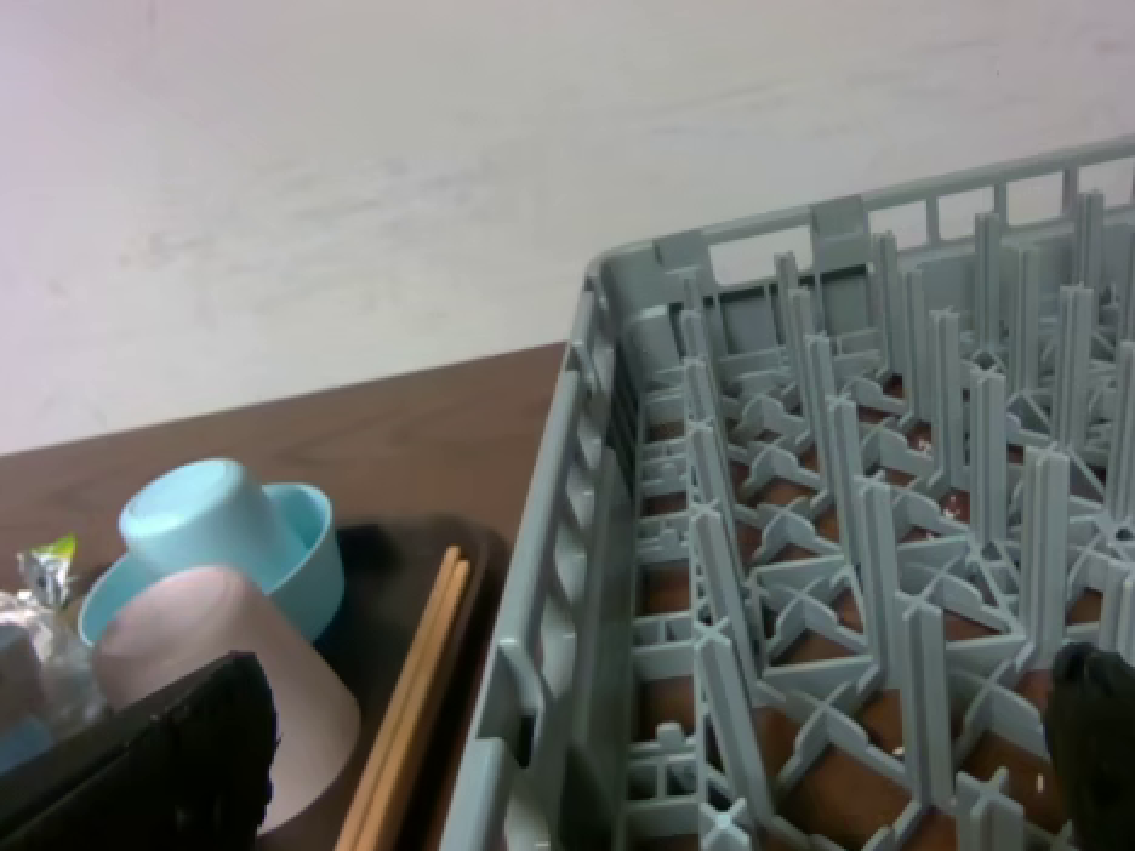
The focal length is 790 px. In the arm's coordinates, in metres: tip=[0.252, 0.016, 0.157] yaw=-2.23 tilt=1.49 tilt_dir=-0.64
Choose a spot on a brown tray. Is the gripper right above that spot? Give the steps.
Brown tray: pixel (394, 549)
Spot straight below the gripper: below the image
Gap right in the image ≈ -0.183 m
Gap up in the image ≈ 0.284 m
Image right, in the arm's axes = (cos(yaw), sin(yaw)) = (cos(-2.23), sin(-2.23)) = (-0.612, -0.790)
Image up, in the arm's axes = (-sin(yaw), cos(yaw)) = (0.790, -0.612)
Move = gap right × image right + gap up × image up = -0.183 × (-0.612, -0.790) + 0.284 × (0.790, -0.612) = (0.336, -0.029) m
New position = tip + move = (0.252, 0.016) + (0.336, -0.029) = (0.588, -0.013) m
Distance to move = √(0.336² + (-0.029)²) = 0.337 m
Lined up (within 0.02 m)? 0.337 ≥ 0.02, so no
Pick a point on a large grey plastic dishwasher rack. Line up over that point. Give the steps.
Large grey plastic dishwasher rack: pixel (755, 444)
Spot straight below the gripper: below the image
Gap right in the image ≈ 0.023 m
Gap up in the image ≈ 0.299 m
Image right, in the arm's axes = (cos(yaw), sin(yaw)) = (cos(-2.23), sin(-2.23)) = (-0.612, -0.790)
Image up, in the arm's axes = (-sin(yaw), cos(yaw)) = (0.790, -0.612)
Move = gap right × image right + gap up × image up = 0.023 × (-0.612, -0.790) + 0.299 × (0.790, -0.612) = (0.222, -0.201) m
New position = tip + move = (0.252, 0.016) + (0.222, -0.201) = (0.474, -0.185) m
Distance to move = √(0.222² + (-0.201)²) = 0.299 m
Already lined up (within 0.02 m)? 0.299 ≥ 0.02, so no
